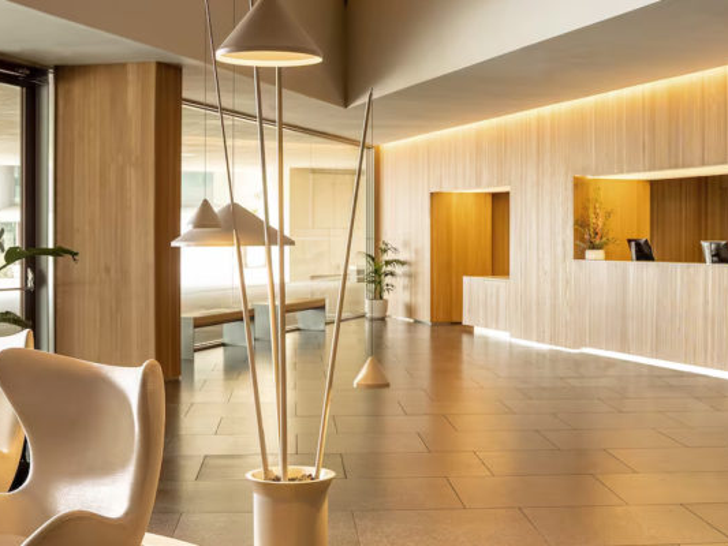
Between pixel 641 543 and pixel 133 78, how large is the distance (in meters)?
6.28

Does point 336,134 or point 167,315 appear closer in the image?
point 167,315

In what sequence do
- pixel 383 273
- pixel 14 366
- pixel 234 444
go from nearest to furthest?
1. pixel 14 366
2. pixel 234 444
3. pixel 383 273

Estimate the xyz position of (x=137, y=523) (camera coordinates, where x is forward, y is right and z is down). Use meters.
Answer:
(3.25, -0.73, 0.81)

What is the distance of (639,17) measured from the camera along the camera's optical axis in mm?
7033

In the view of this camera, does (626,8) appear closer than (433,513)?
No

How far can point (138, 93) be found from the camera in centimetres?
879

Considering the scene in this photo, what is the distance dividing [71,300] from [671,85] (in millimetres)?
6163

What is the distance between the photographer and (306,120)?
13.2 metres

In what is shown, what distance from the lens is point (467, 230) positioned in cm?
1535

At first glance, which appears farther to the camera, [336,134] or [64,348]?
[336,134]

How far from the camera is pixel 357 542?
4.37 meters

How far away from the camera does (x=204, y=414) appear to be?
7.56m

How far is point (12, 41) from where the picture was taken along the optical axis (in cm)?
784

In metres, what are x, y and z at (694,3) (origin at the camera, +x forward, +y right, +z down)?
(6.63, 2.26, -1.85)

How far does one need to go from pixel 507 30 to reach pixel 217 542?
557cm

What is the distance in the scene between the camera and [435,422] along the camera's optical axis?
7200mm

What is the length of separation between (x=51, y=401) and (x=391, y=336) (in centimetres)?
996

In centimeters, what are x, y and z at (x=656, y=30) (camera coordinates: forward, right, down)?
(746, 225, -187)

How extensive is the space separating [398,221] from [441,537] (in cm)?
1169

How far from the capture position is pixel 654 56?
845 centimetres

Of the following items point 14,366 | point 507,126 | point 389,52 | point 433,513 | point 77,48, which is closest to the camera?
point 14,366

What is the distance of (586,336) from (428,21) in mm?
4127
